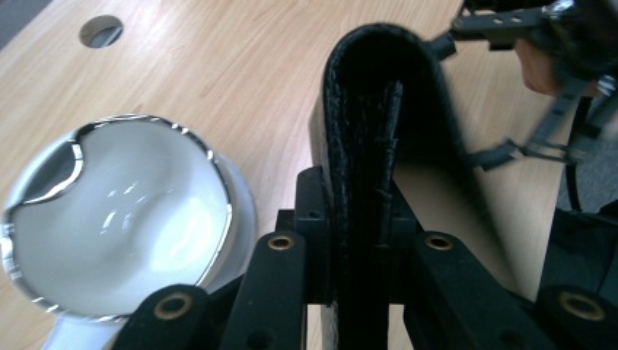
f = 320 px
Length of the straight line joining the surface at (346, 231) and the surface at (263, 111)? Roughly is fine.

27 cm

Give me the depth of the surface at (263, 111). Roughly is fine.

32 cm

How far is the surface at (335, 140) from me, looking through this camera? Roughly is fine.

8 cm

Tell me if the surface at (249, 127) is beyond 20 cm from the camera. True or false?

true

